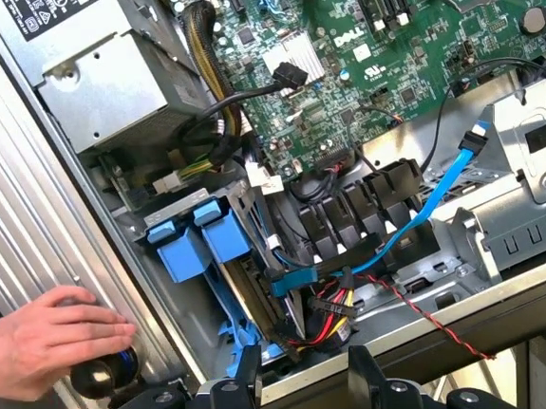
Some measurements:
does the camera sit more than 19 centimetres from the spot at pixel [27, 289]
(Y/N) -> Y
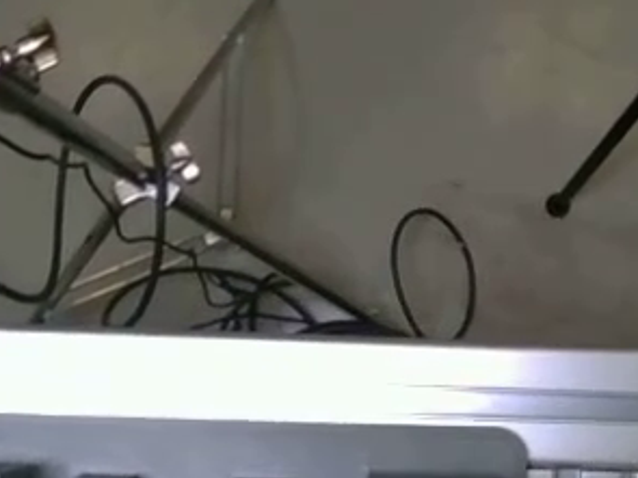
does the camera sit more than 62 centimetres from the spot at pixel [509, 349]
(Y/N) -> N
